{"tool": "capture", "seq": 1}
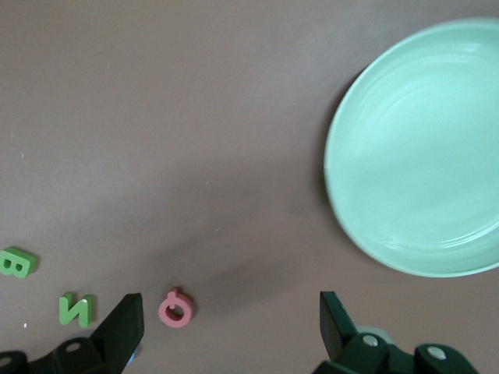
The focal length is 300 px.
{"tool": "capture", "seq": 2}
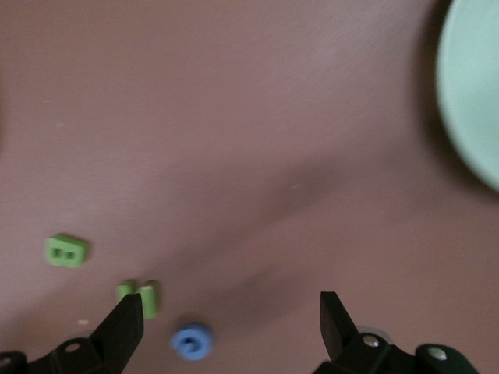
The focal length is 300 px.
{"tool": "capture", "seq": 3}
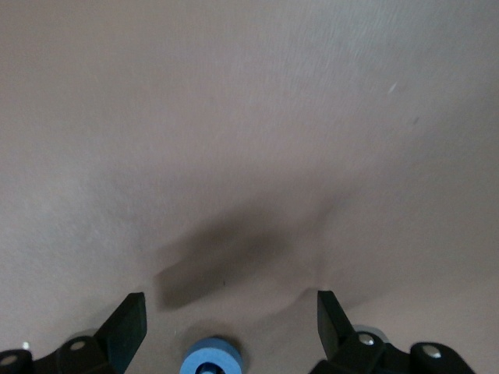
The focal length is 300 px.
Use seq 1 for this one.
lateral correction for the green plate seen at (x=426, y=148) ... right
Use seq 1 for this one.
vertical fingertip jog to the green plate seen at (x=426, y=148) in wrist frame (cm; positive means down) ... -8
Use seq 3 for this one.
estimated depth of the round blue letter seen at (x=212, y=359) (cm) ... 16
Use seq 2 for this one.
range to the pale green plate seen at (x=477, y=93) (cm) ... 20
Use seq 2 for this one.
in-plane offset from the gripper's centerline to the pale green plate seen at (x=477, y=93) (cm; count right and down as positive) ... [+17, -12]
